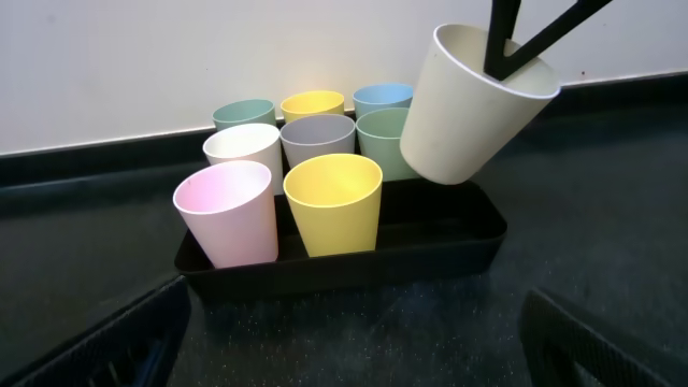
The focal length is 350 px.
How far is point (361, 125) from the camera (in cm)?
36.0
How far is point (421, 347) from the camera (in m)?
0.239
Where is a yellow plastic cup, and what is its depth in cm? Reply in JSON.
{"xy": [333, 183], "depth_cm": 29.9}
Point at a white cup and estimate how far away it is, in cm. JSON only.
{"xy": [471, 111], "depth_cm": 19.1}
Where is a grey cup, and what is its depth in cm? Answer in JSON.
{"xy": [318, 134], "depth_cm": 38.0}
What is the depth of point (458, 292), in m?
0.274
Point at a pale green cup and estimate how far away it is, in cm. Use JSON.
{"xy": [378, 124], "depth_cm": 36.8}
